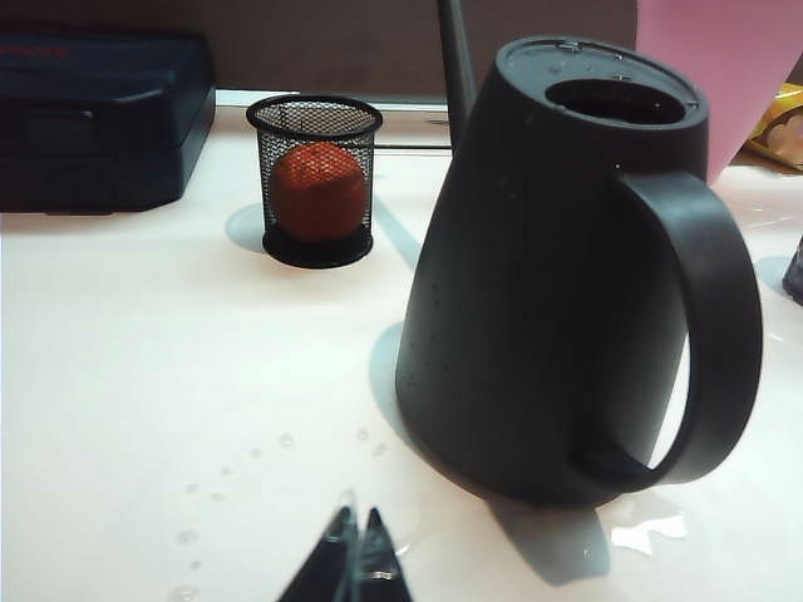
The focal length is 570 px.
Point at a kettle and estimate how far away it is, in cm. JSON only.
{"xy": [581, 250], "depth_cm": 19.9}
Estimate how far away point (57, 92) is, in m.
0.409
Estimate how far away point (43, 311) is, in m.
0.348
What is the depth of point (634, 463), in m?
0.222
